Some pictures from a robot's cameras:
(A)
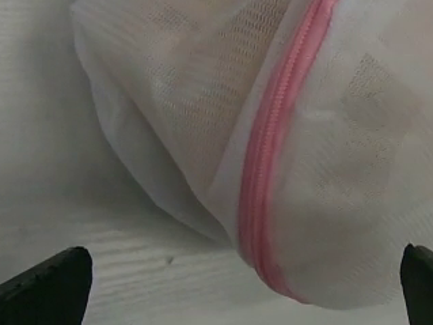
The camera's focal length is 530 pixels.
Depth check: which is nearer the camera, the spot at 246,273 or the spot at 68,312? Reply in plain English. Pretty sure it's the spot at 68,312.
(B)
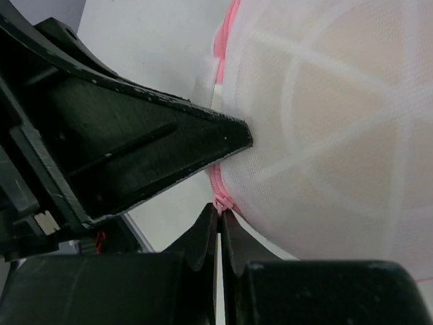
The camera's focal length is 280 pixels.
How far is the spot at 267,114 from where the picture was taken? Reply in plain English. 5.1 in, roughly.
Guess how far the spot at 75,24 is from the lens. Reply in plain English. About 19.8 in.
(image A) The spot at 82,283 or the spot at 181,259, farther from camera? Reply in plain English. The spot at 181,259, it's more distant.
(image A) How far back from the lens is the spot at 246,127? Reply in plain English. Close to 5.5 in.
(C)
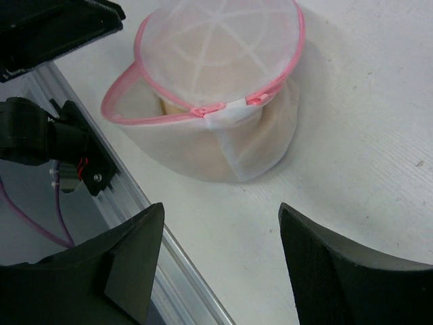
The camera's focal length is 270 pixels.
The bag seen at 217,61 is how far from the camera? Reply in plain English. It's 9.1 in away.
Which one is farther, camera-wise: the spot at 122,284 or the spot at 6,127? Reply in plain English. My answer is the spot at 6,127.
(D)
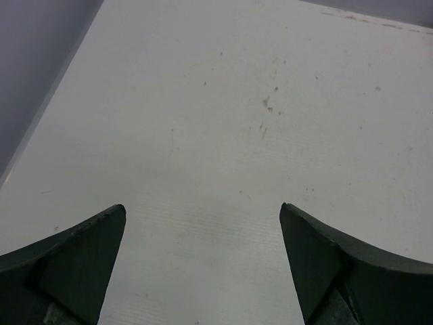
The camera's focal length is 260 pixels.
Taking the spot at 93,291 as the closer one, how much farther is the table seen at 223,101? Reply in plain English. By about 10.8 in.
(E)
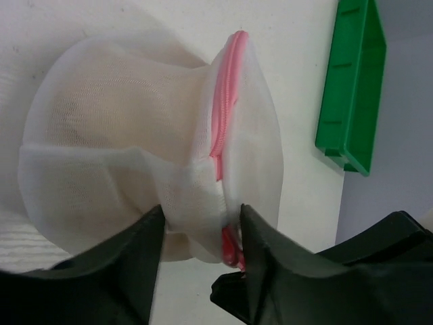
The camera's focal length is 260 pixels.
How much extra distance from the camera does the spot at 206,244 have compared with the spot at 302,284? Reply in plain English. I'd say 3.8 in.
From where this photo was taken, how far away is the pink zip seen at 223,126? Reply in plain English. The camera is 5.3 in from the pink zip seen at 223,126.
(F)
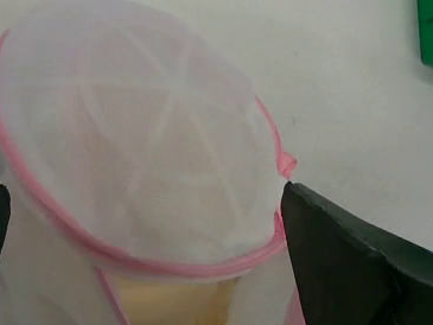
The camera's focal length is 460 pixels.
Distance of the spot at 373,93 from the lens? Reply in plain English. Its depth is about 19.6 in.
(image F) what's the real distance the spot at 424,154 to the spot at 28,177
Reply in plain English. Best guess: 18.7 in.
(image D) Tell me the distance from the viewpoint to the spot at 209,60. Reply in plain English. That's 16.0 in.
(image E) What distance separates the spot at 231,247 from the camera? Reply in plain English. Approximately 5.6 in.
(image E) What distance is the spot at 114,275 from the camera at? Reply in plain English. Around 2.7 in.
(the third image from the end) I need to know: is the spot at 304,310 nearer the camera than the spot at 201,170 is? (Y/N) Y
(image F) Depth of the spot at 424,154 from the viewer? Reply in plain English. I'd estimate 21.5 in.
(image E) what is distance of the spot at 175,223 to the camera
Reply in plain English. 5.5 in from the camera.
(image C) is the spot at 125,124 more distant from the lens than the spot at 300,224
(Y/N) Y
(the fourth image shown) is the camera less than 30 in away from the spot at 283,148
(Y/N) Y
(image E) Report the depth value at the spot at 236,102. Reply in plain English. Close to 5.6 in.
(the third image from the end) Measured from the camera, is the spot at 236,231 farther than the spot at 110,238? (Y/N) Y
